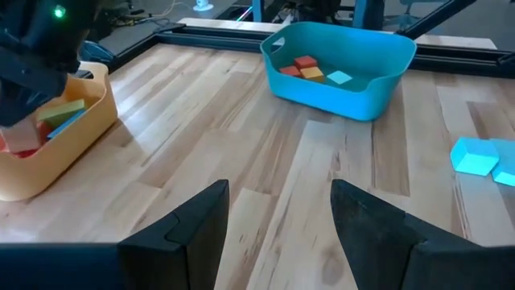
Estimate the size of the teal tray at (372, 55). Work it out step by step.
True size ≈ 18.0 cm
Edge pixels: (264, 57), (398, 81)
Size in the image = √((398 − 264)² + (81 − 57)²) = 136 px
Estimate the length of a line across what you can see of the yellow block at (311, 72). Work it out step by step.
True size ≈ 4.0 cm
Edge pixels: (300, 70), (324, 76)
Size in the image = √((324 − 300)² + (76 − 70)²) = 25 px
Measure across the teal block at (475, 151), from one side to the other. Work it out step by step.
True size ≈ 3.9 cm
Edge pixels: (472, 173), (477, 138)
Size in the image = √((477 − 472)² + (173 − 138)²) = 35 px
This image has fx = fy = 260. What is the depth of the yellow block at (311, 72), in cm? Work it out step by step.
Depth = focal length × true size ÷ size in the image = 260 × 4.0 ÷ 25 = 41.6 cm
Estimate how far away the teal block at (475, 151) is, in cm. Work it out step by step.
Depth = focal length × true size ÷ size in the image = 260 × 3.9 ÷ 35 = 29.0 cm
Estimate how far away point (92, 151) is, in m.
0.355
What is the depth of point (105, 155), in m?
0.349
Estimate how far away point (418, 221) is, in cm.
7.0
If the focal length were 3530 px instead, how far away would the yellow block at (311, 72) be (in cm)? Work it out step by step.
Depth = focal length × true size ÷ size in the image = 3530 × 4.0 ÷ 25 = 564.8 cm
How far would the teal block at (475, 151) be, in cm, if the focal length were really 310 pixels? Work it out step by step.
Depth = focal length × true size ÷ size in the image = 310 × 3.9 ÷ 35 = 34.5 cm
